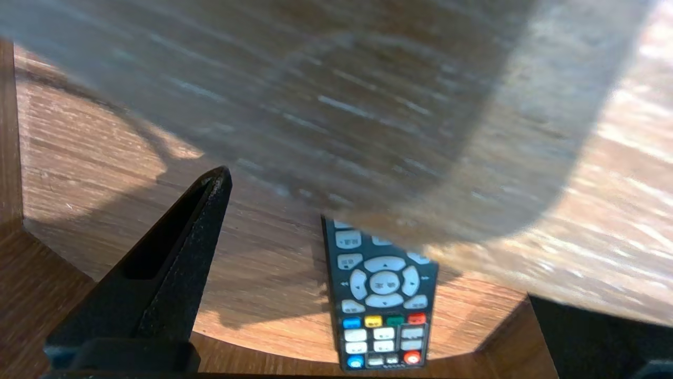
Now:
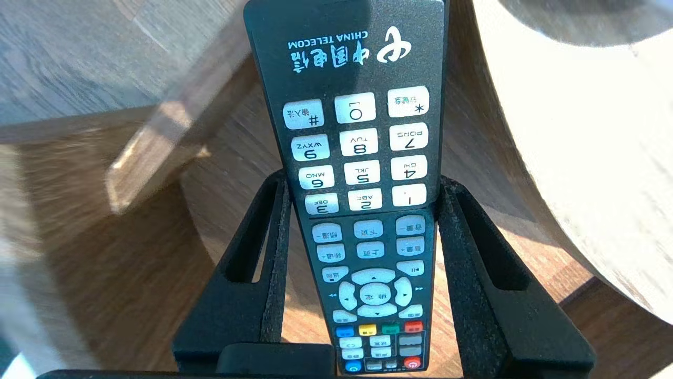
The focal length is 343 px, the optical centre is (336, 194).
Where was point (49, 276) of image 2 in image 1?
out of view
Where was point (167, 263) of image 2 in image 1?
[18, 351]
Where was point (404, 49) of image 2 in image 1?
out of view
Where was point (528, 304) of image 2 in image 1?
on the gripper
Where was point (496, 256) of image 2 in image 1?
on the gripper
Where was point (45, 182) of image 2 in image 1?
out of view
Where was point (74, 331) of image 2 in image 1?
out of view
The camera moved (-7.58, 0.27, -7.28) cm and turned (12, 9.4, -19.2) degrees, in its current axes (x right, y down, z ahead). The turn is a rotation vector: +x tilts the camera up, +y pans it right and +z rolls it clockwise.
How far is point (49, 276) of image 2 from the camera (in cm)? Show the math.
Same point in image 1: out of view, so can't triangulate
Depth ~ 10.6 cm
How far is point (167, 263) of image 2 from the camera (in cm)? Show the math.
Same point in image 1: (18, 351)
Lens distortion: small
Corrected for the turn = (18, 351) rotated by (-12, -9.4, 19.2) degrees = (-216, 324)
Parallax in x = -216 - 167 = -383 px
Pixels from centre = -216 - 336 = -552 px
Depth = (focal length * move right - pixels from centre * move ahead) / parallax = (343 * (-7.58) - (-552) * (-7.28)) / (-383) = (-2599.94 - 4018.56) / (-383) = -6618.5 / (-383) = 17.3 cm
